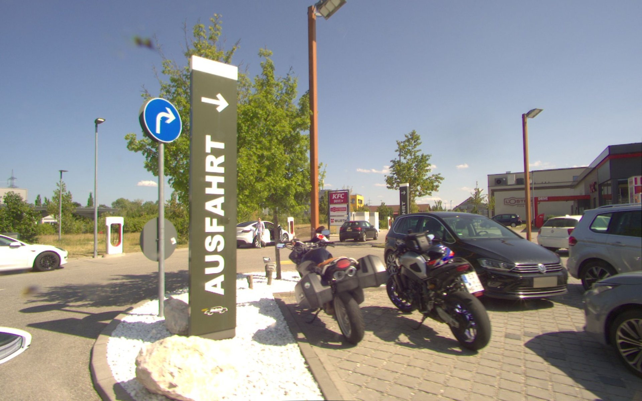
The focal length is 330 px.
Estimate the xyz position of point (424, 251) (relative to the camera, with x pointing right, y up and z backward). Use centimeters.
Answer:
(132, -55, -420)

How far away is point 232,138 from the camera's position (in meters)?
3.77

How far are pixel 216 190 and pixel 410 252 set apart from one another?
2601 millimetres

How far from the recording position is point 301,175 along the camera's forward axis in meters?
7.17

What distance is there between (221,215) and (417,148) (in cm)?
1676

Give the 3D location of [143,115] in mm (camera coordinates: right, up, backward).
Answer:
(-2408, 1181, -4444)

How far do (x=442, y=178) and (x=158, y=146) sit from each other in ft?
53.2

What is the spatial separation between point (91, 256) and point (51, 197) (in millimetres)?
23763

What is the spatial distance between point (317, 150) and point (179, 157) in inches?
113

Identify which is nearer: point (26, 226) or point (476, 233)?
point (476, 233)

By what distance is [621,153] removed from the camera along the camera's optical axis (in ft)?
85.0

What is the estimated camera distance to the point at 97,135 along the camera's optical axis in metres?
15.2

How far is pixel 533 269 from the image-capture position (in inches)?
200

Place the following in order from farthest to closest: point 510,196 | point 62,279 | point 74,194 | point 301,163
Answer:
point 510,196 → point 74,194 → point 62,279 → point 301,163

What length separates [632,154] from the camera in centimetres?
2651

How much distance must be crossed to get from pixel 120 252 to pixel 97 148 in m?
4.80

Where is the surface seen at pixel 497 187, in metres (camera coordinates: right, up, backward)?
(32.99, 3.47, -61.61)

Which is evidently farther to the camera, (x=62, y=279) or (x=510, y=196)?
(x=510, y=196)

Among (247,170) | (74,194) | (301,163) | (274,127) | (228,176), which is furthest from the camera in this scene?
(74,194)

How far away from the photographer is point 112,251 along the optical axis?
610 inches

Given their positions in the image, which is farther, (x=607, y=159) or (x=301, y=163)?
(x=607, y=159)

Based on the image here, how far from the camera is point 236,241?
3747 millimetres

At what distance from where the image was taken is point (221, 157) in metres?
3.70
